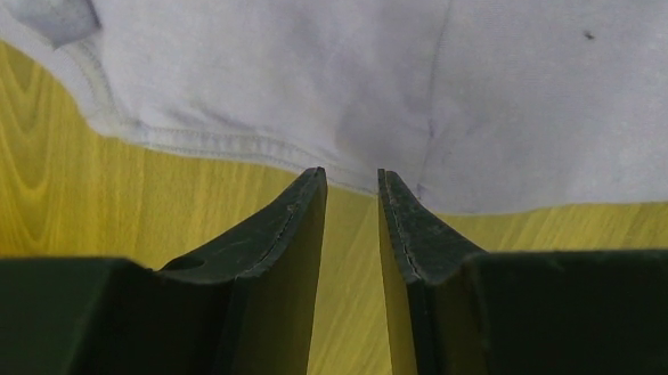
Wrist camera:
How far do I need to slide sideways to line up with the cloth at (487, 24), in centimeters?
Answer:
Looks like 4.6 cm right.
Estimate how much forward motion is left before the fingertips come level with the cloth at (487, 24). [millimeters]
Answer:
Approx. 39 mm.
